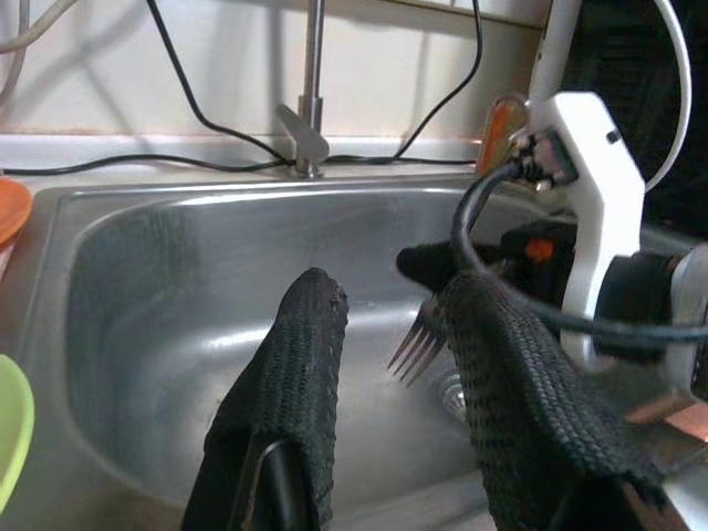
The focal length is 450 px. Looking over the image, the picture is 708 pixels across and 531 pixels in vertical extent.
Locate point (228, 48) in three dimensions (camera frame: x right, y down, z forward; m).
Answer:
(-0.143, -0.237, 0.486)

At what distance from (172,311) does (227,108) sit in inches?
9.49

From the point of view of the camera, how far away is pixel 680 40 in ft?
1.12

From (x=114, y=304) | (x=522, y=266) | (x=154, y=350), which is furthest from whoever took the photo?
(x=154, y=350)

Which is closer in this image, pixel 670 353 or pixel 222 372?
pixel 670 353

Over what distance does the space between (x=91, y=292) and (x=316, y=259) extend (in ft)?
0.81

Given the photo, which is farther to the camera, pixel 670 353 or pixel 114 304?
pixel 114 304

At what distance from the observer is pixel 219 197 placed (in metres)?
0.44

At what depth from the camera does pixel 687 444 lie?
0.18m

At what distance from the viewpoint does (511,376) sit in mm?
66

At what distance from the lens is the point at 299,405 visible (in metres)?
0.06

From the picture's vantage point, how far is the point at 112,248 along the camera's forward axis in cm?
35.5

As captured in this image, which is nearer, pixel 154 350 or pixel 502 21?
pixel 154 350

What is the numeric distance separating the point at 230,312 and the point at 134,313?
0.361ft

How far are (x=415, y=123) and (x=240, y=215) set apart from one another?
315 mm

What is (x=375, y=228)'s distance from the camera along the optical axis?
1.770 ft

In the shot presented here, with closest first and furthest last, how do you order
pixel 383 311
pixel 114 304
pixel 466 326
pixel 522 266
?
pixel 466 326
pixel 522 266
pixel 114 304
pixel 383 311

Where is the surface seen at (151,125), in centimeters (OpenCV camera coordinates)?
(-22.7, -15.1, 48.3)

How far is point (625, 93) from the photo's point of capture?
49.1cm

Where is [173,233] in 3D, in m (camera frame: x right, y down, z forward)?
(-0.173, -0.028, 0.413)

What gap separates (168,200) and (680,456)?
15.96 inches

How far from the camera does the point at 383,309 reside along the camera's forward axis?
0.58 meters

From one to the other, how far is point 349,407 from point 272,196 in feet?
0.77
